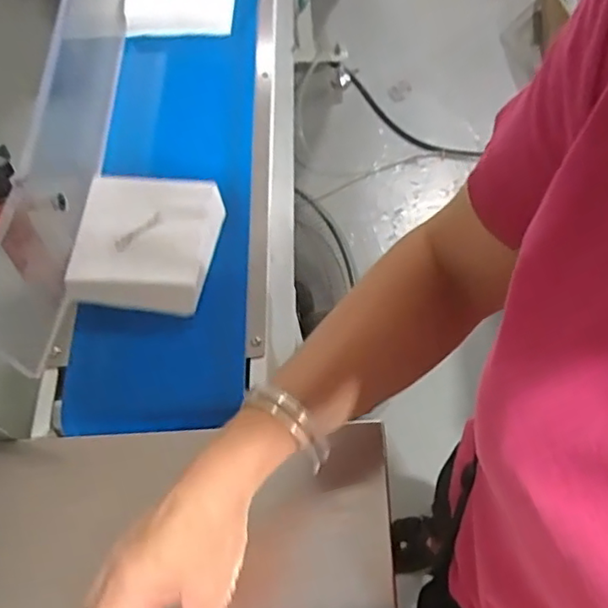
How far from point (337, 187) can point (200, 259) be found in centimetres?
123.9

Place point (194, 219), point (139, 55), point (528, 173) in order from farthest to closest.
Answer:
point (139, 55) → point (194, 219) → point (528, 173)

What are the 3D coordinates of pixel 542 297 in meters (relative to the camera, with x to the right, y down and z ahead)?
(0.090, -0.001, 0.218)

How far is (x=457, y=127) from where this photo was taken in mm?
2056

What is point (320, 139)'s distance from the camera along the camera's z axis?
6.086 ft

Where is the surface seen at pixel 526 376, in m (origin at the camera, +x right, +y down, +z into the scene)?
(0.088, 0.029, 0.223)

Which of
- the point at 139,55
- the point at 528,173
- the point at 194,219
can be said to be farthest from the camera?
the point at 139,55

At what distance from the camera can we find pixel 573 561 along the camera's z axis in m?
0.20

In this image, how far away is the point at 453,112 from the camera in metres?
2.04

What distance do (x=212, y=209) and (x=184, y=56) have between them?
24.9 centimetres

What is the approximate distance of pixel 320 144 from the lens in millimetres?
1855

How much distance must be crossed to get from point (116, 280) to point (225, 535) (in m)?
0.30

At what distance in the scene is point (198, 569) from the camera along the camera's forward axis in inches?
12.62

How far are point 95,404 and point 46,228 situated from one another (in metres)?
0.16

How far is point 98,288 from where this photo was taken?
567mm

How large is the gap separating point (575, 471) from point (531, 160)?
0.14m

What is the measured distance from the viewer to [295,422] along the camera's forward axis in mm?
359

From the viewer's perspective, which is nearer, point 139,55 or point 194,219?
point 194,219

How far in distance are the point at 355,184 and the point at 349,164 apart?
0.07 metres

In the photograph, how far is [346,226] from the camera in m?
1.69

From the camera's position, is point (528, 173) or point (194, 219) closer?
point (528, 173)

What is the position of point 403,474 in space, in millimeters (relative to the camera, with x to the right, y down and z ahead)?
(227, 383, 1268)
